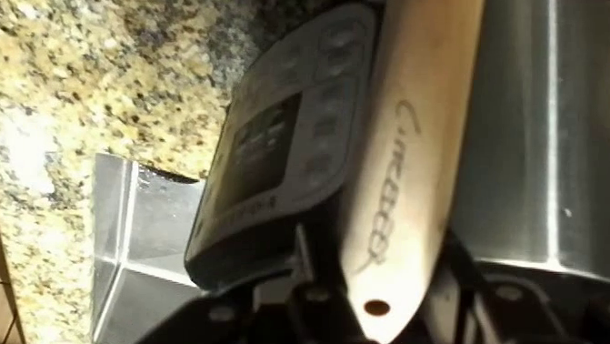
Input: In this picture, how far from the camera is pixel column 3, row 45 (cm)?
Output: 42.6 cm
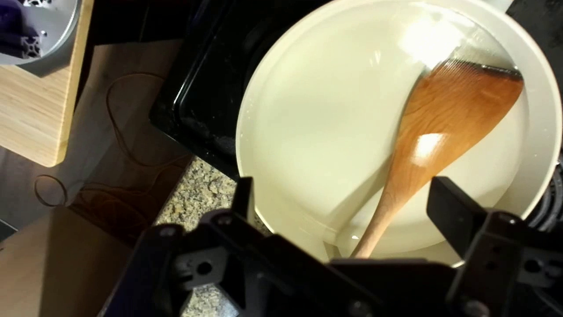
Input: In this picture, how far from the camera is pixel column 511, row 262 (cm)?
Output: 8.7 cm
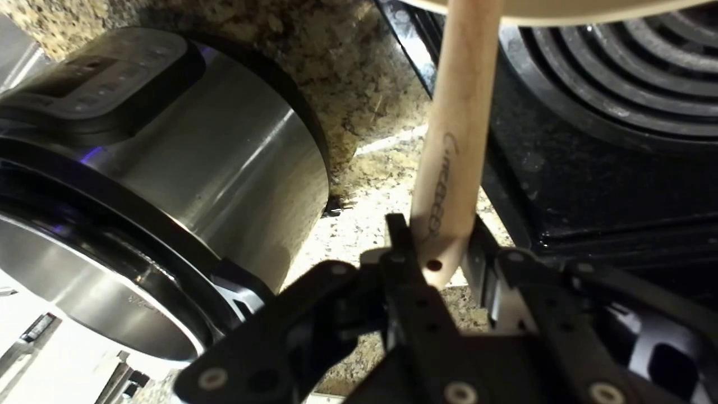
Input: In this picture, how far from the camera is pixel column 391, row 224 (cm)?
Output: 15.5 cm
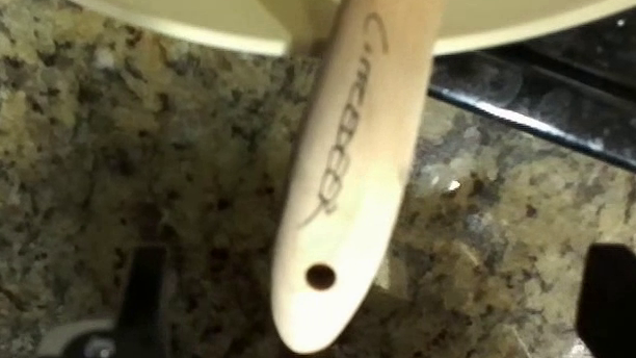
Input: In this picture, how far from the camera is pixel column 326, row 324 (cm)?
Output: 15.4 cm
